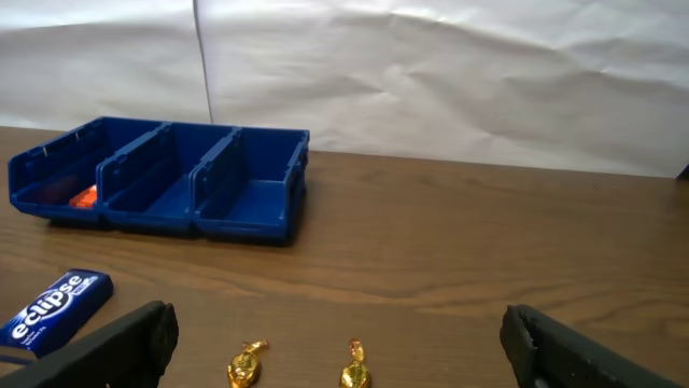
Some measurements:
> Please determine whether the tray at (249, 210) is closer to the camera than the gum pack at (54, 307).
Nope
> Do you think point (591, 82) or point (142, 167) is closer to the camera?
Point (142, 167)
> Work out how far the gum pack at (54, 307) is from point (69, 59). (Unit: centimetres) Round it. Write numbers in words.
Forty-nine centimetres
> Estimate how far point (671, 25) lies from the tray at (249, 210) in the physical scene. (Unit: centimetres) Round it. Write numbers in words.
Sixty-one centimetres
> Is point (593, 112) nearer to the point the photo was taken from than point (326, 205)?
Nope
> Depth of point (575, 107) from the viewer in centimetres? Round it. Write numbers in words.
Fifty-four centimetres
